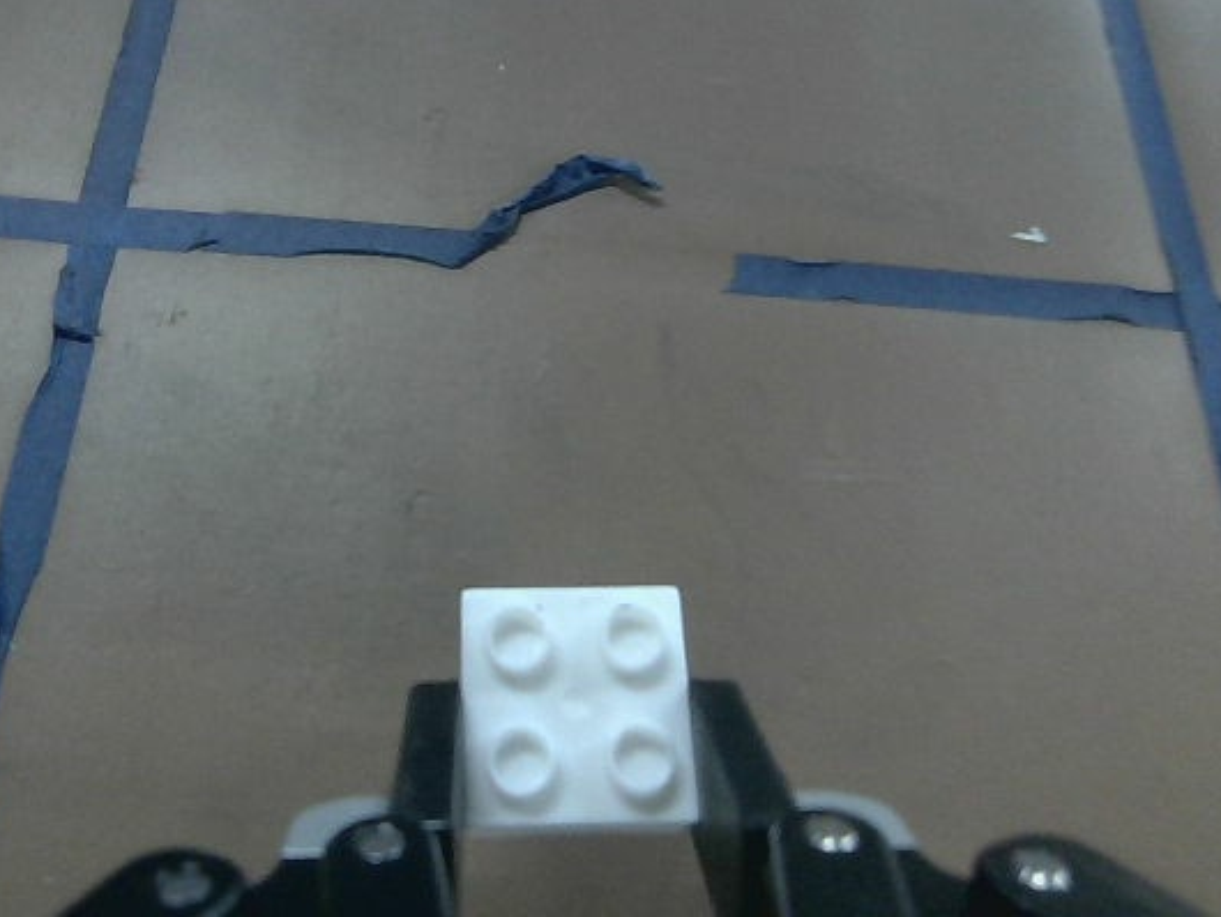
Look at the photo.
What gripper opening do I need for the block?
Answer: 3.0 cm
depth from camera for the block
Answer: 14.4 cm
